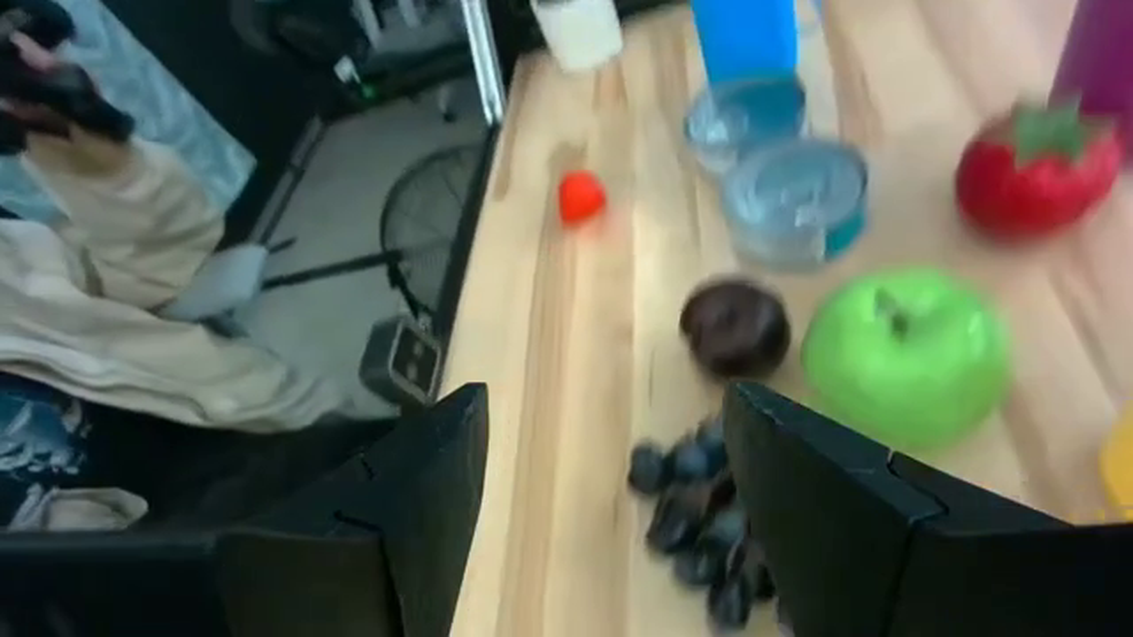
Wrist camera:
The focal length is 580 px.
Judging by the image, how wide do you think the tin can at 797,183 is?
7.8 cm.

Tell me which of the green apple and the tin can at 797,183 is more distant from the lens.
The tin can.

